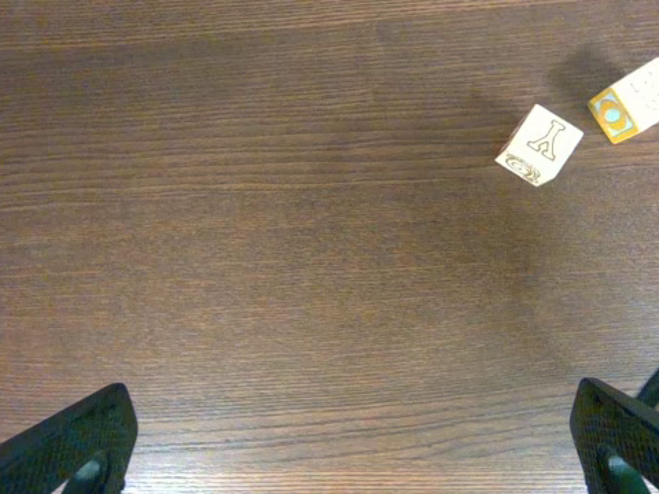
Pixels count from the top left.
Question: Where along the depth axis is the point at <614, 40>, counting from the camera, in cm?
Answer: 26.2 cm from the camera.

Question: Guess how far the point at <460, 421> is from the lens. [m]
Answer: Roughly 0.264 m from the viewpoint.

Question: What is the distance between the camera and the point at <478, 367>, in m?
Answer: Its depth is about 0.264 m.

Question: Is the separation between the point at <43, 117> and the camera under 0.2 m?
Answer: No.

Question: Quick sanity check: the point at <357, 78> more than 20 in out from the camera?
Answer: No.

